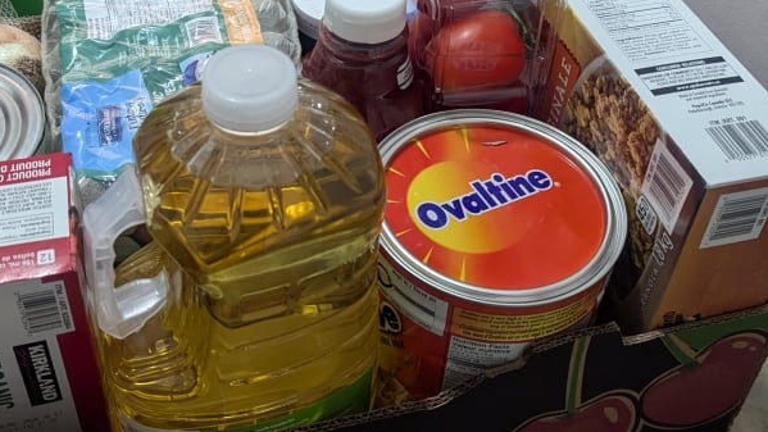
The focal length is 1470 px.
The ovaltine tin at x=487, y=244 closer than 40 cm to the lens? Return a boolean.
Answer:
false
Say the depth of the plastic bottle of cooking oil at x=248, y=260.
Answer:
roughly 80.4 cm
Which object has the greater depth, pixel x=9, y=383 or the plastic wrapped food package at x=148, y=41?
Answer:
the plastic wrapped food package at x=148, y=41
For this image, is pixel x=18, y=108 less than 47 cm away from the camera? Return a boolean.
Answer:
false
